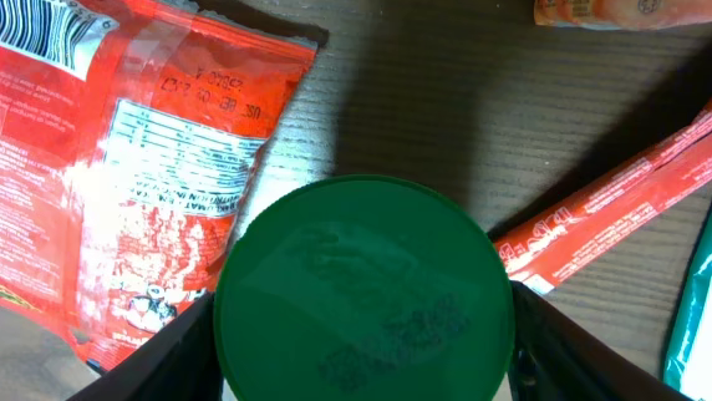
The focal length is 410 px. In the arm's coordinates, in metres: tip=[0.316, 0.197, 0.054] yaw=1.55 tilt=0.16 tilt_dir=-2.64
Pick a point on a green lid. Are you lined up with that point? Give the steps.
Green lid: pixel (365, 308)
Going straight down, the gripper lands at: (368, 216)
Error right in the image: about 0.005 m
Error up in the image: about 0.019 m (measured in the arm's xy plane; from this camera angle, the point appears below the landing spot)
Image right, in the arm's axes = (cos(yaw), sin(yaw)) = (cos(1.55), sin(1.55)) = (0.021, 1.000)
Image up, in the arm's axes = (-sin(yaw), cos(yaw)) = (-1.000, 0.021)
Move = error right * image right + error up * image up = 0.005 * (0.021, 1.000) + 0.019 * (-1.000, 0.021) = (-0.019, 0.005) m
New position = tip + move = (0.316, 0.197) + (-0.019, 0.005) = (0.297, 0.202) m
Length of the move = sqrt((-0.019)^2 + 0.005^2) = 0.01965 m
Lined up (within 0.02 m)? 0.01965 < 0.02, so yes
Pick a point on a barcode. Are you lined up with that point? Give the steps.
Barcode: pixel (30, 20)
Going straight down, the gripper lands at: (368, 216)
Error right in the image: about -0.098 m
Error up in the image: about 0.071 m
Image right, in the arm's axes = (cos(yaw), sin(yaw)) = (cos(1.55), sin(1.55)) = (0.021, 1.000)
Image up, in the arm's axes = (-sin(yaw), cos(yaw)) = (-1.000, 0.021)
Move = error right * image right + error up * image up = -0.098 * (0.021, 1.000) + 0.071 * (-1.000, 0.021) = (-0.073, -0.097) m
New position = tip + move = (0.316, 0.197) + (-0.073, -0.097) = (0.243, 0.100) m
Length of the move = sqrt((-0.073)^2 + (-0.097)^2) = 0.121 m
Lined up (within 0.02 m)? 0.121 >= 0.02, so no
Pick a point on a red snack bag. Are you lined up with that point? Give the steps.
Red snack bag: pixel (130, 94)
Going straight down, the gripper lands at: (368, 216)
Error right in the image: about -0.067 m
Error up in the image: about 0.051 m
Image right, in the arm's axes = (cos(yaw), sin(yaw)) = (cos(1.55), sin(1.55)) = (0.021, 1.000)
Image up, in the arm's axes = (-sin(yaw), cos(yaw)) = (-1.000, 0.021)
Move = error right * image right + error up * image up = -0.067 * (0.021, 1.000) + 0.051 * (-1.000, 0.021) = (-0.052, -0.066) m
New position = tip + move = (0.316, 0.197) + (-0.052, -0.066) = (0.264, 0.131) m
Length of the move = sqrt((-0.052)^2 + (-0.066)^2) = 0.084 m
Lined up (within 0.02 m)? 0.084 >= 0.02, so no
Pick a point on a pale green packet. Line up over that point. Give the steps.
Pale green packet: pixel (711, 356)
Going straight down, the gripper lands at: (368, 216)
Error right in the image: about 0.131 m
Error up in the image: about -0.048 m
Image right, in the arm's axes = (cos(yaw), sin(yaw)) = (cos(1.55), sin(1.55)) = (0.021, 1.000)
Image up, in the arm's axes = (-sin(yaw), cos(yaw)) = (-1.000, 0.021)
Move = error right * image right + error up * image up = 0.131 * (0.021, 1.000) + (-0.048) * (-1.000, 0.021) = (0.051, 0.130) m
New position = tip + move = (0.316, 0.197) + (0.051, 0.130) = (0.367, 0.327) m
Length of the move = sqrt(0.051^2 + 0.130^2) = 0.140 m
Lined up before moving (within 0.02 m)? 0.140 >= 0.02, so no
